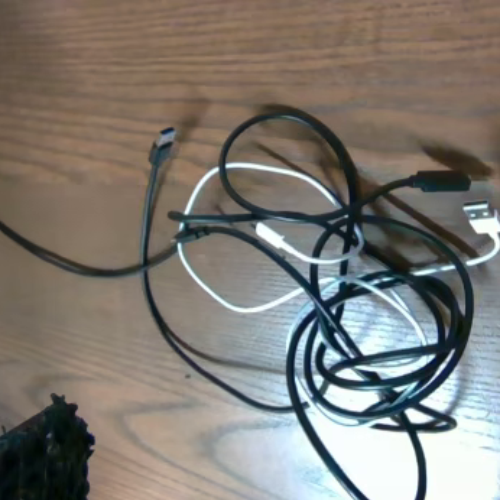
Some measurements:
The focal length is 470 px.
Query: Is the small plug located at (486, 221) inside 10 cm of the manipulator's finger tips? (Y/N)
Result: N
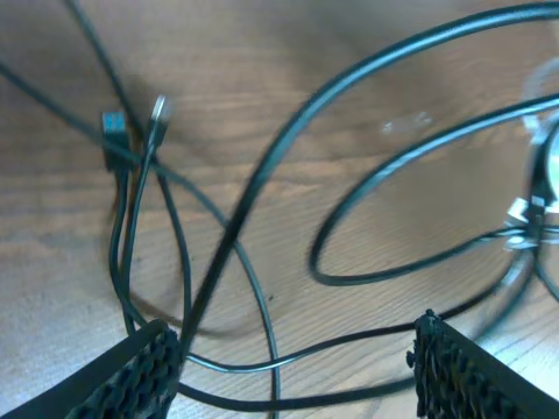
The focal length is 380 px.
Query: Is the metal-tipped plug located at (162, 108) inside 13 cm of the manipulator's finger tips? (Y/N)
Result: N
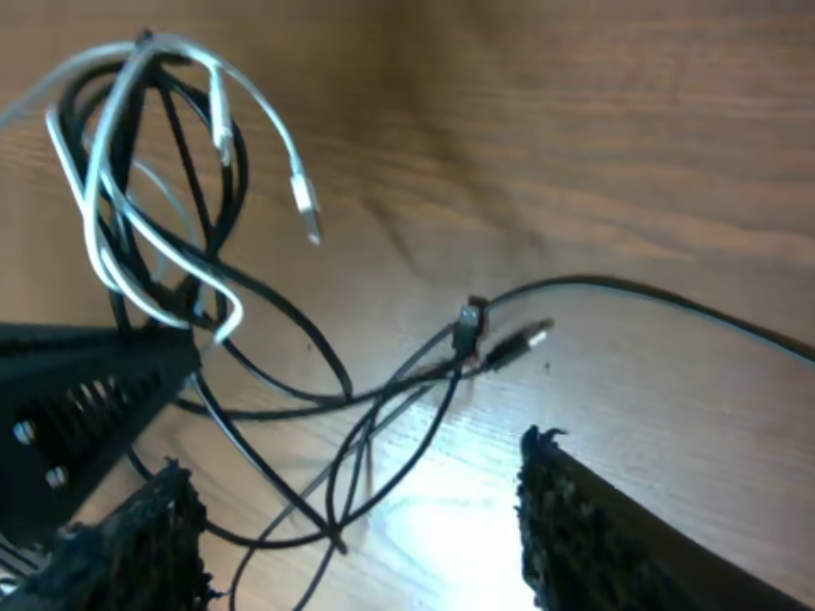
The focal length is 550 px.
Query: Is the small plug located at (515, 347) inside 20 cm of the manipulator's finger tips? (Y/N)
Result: N
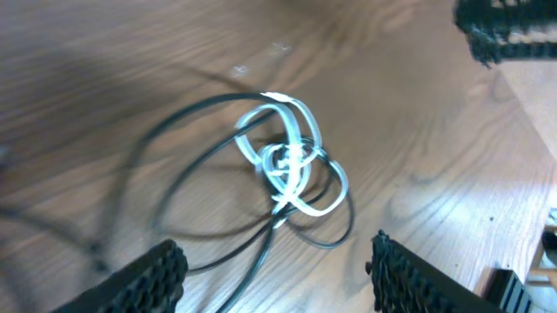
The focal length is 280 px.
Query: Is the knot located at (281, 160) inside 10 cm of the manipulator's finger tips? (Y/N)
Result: N
